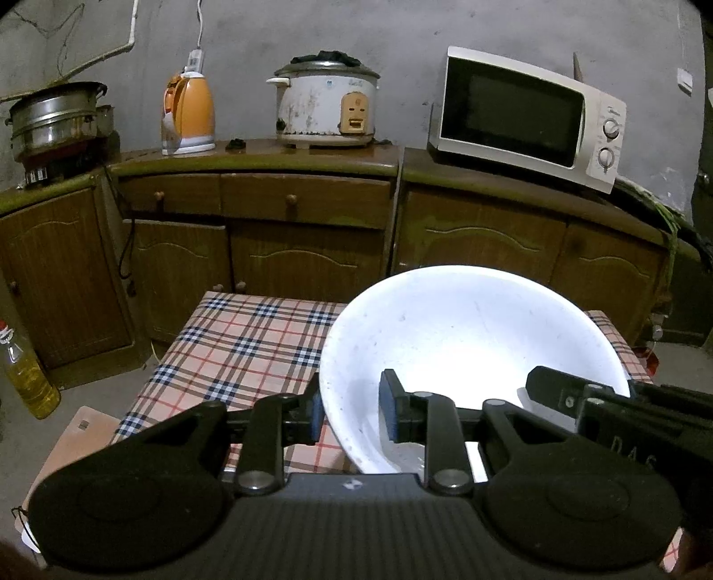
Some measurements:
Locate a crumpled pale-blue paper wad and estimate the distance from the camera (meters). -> I can't answer that: there isn't a crumpled pale-blue paper wad in the photo.
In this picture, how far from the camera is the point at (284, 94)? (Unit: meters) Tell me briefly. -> Its depth is about 0.698 m.
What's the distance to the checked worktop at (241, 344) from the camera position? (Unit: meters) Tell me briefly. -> Its depth is about 0.509 m.
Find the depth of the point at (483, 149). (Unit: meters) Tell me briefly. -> I'd estimate 0.626 m.
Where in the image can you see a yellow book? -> I can't find the yellow book in this picture.
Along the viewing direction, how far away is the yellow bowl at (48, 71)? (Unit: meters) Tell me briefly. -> I don't see the yellow bowl anywhere in the frame.
